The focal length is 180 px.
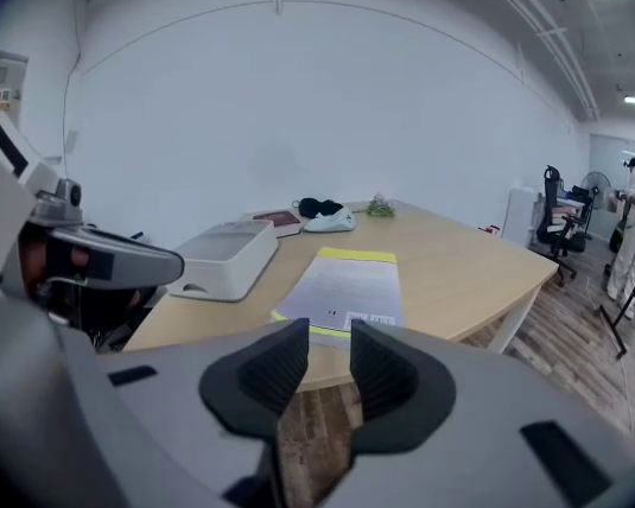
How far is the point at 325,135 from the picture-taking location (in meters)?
0.917

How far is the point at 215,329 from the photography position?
0.890ft

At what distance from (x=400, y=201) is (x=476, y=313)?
109.7 centimetres

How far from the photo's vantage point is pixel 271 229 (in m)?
0.489

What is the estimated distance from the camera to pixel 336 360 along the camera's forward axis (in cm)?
21.4

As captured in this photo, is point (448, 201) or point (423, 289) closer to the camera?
point (423, 289)

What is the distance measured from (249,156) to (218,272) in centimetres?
87.9

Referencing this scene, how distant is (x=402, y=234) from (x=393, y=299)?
355 mm

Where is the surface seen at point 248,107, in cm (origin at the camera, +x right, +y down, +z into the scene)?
(-40.8, -80.9, 79.1)

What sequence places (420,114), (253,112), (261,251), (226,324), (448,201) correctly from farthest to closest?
(448,201)
(420,114)
(253,112)
(261,251)
(226,324)

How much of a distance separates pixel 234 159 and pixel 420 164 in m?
1.232

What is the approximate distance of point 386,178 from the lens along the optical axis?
1074mm

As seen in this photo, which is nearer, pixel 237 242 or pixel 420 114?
pixel 237 242

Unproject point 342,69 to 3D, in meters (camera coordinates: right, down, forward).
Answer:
(0.125, -1.089, 0.736)

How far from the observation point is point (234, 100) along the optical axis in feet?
2.490

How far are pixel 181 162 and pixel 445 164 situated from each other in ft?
6.008

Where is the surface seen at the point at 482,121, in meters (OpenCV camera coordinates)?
(1.411, -1.115, 0.916)

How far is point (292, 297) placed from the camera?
30.7cm

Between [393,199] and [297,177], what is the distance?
0.658m

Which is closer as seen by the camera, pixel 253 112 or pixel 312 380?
pixel 312 380

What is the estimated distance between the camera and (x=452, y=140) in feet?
3.240

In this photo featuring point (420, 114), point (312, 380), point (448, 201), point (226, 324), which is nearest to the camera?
point (312, 380)

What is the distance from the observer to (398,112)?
87.9 centimetres
